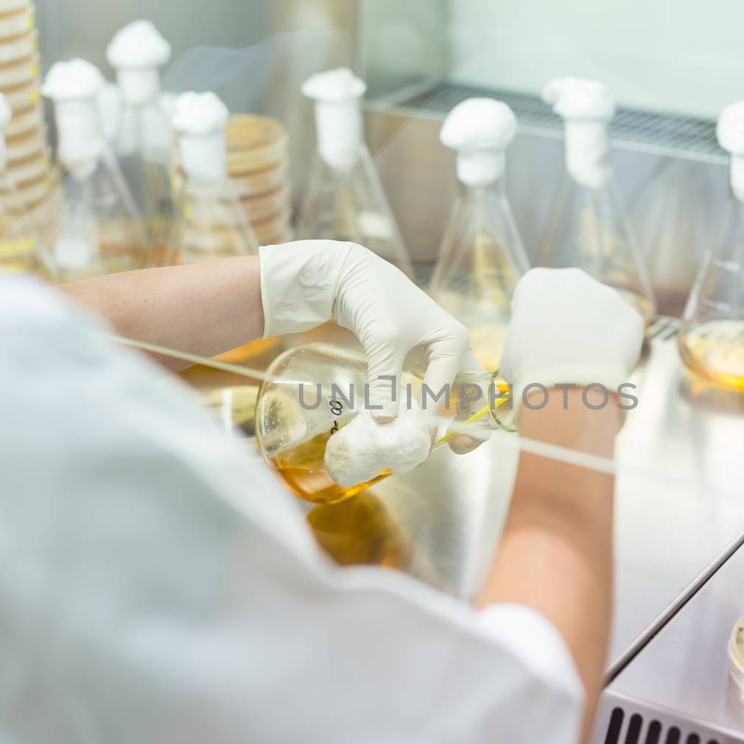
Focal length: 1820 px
viewer distance to the white latex glove @ (x=383, y=342): 1047 mm
point (x=76, y=549) depth from viewpoint: 759 mm
measured depth of point (x=26, y=48): 1572 mm
proximity winner point (x=146, y=586) vs point (x=614, y=65): point (x=146, y=586)
